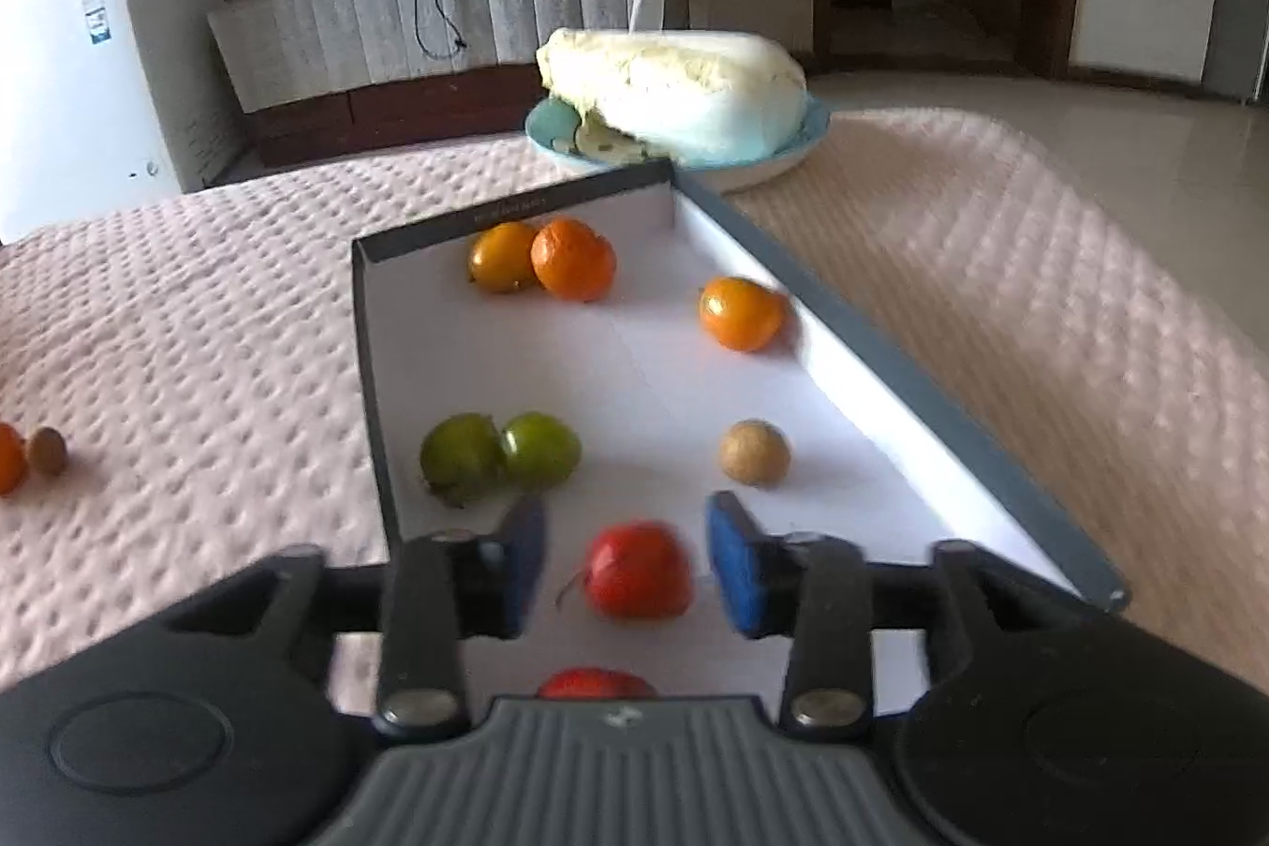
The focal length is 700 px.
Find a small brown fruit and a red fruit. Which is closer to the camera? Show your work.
Small brown fruit: pixel (753, 448), depth ≈ 22.3 cm
Red fruit: pixel (581, 680), depth ≈ 15.7 cm
Depths: 15.7 < 22.3
Answer: red fruit
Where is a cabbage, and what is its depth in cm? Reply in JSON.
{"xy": [706, 96], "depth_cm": 39.2}
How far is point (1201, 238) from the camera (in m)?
1.302
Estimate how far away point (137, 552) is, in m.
0.222
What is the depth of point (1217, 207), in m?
1.420
